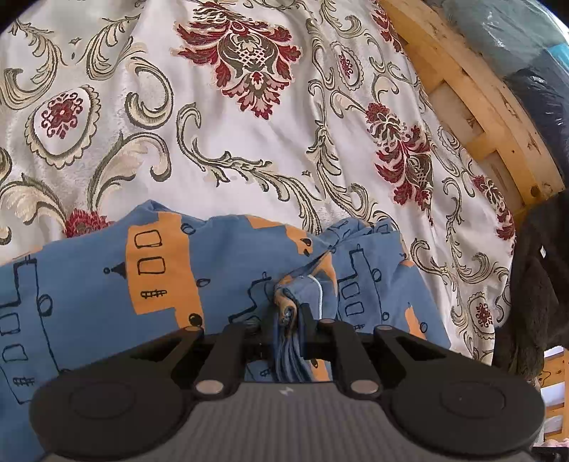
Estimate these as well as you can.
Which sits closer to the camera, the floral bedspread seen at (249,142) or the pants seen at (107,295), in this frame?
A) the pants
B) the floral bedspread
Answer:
A
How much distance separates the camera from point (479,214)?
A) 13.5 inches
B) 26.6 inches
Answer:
A
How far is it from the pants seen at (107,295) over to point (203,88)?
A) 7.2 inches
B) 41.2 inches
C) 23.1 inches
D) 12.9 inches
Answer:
A
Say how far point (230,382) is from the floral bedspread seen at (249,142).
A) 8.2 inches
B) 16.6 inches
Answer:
A
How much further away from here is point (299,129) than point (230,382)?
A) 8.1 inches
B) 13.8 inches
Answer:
A
